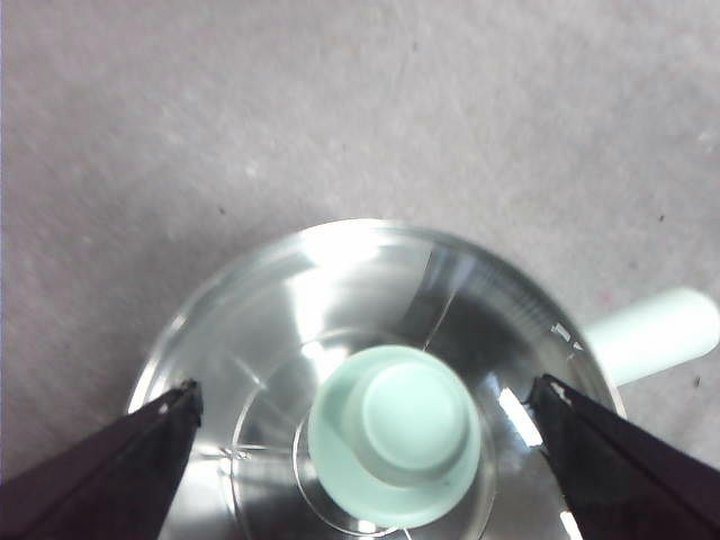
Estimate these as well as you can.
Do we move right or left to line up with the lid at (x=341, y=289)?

left

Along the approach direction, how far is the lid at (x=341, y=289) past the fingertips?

0.076 meters

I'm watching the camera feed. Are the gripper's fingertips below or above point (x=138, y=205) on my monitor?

below

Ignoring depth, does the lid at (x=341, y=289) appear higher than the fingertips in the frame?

yes

